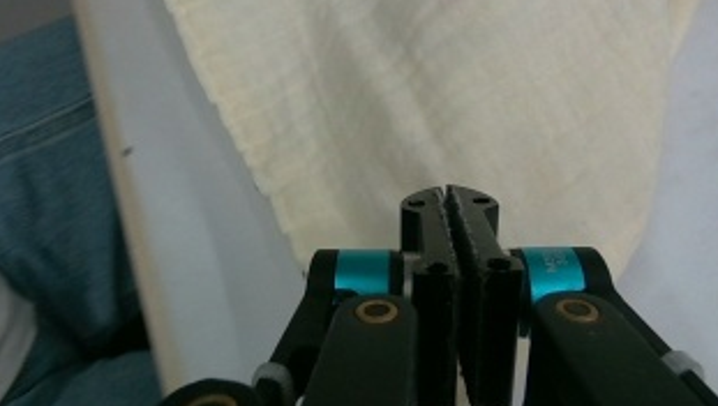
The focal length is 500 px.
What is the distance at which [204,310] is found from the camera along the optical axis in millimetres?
154

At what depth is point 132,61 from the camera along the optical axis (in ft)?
0.66

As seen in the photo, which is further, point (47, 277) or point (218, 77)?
point (47, 277)

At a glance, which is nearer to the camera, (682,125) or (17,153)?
(682,125)

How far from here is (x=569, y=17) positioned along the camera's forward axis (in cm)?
18.9

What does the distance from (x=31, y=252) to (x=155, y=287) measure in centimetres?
16.9

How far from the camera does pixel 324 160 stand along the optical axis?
17.0 centimetres

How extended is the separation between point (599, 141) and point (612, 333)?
0.12m

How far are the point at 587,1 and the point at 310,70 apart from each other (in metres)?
0.11

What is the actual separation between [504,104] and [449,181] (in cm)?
3.7

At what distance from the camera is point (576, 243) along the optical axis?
5.93 inches

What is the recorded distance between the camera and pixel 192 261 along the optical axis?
161 mm

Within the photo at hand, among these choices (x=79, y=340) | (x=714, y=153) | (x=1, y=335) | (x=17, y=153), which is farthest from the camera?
(x=79, y=340)

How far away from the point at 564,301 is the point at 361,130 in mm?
116

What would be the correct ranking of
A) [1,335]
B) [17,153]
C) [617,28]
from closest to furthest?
[617,28] → [1,335] → [17,153]

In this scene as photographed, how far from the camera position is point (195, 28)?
0.637ft

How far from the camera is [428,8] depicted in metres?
0.19

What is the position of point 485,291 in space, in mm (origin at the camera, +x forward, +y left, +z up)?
(72, -19, -13)

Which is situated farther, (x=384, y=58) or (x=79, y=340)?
(x=79, y=340)

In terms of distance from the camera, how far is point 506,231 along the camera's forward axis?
0.15 meters

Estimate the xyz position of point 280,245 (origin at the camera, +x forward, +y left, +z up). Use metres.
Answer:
(0.160, 0.024, -0.013)

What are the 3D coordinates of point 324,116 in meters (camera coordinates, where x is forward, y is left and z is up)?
(0.175, 0.012, 0.030)

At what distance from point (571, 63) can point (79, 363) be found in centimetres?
30.4
